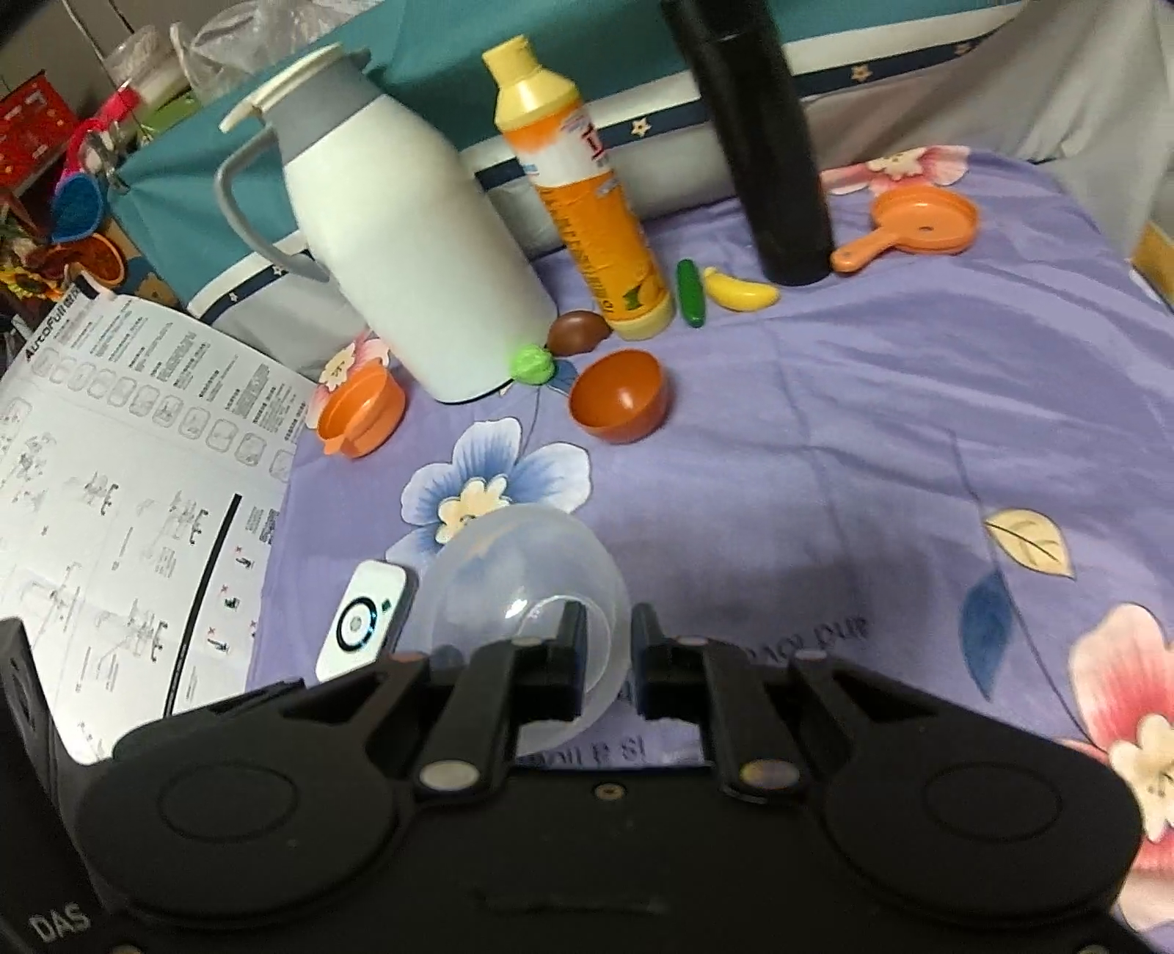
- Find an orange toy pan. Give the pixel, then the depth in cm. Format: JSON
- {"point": [918, 224], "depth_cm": 35.4}
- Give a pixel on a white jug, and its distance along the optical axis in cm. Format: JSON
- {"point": [412, 257], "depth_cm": 35.1}
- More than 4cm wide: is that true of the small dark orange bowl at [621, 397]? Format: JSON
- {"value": true}
